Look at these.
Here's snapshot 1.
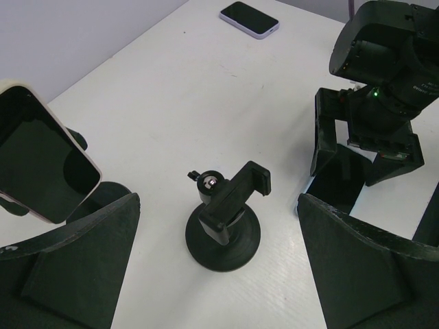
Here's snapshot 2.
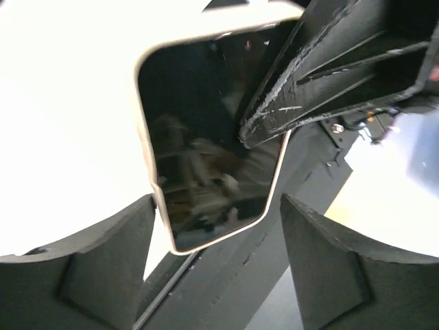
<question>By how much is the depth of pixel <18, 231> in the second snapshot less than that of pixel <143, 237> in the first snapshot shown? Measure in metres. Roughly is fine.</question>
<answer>0.16 m</answer>
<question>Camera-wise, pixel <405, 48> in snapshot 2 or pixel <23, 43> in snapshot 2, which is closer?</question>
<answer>Pixel <405, 48> in snapshot 2</answer>
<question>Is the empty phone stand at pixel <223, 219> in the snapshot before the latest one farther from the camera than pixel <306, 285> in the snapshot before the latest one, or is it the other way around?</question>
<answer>Pixel <306, 285> in the snapshot before the latest one</answer>
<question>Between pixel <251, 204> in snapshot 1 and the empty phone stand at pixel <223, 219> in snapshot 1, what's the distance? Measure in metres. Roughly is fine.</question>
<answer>0.20 m</answer>
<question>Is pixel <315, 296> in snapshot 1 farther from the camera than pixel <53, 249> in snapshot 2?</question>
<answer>Yes</answer>
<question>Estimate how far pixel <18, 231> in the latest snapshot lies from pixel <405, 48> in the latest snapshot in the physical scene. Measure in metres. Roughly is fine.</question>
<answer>0.32 m</answer>
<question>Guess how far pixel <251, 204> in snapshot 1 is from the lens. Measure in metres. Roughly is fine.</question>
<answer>0.43 m</answer>
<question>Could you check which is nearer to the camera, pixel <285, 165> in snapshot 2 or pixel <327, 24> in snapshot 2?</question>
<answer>Pixel <327, 24> in snapshot 2</answer>
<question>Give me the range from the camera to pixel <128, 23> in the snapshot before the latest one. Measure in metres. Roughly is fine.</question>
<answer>0.63 m</answer>
